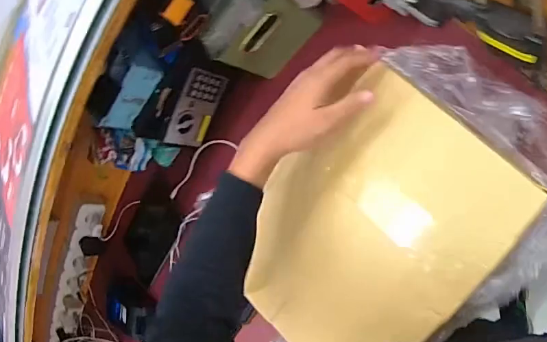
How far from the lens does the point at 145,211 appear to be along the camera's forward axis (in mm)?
1059

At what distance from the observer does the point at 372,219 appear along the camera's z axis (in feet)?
1.461

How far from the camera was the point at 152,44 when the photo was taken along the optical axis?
27.86 inches

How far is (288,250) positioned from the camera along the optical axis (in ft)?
1.697

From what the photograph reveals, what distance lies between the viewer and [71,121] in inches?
17.02

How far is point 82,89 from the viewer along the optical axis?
416 millimetres

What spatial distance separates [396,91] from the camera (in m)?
0.439
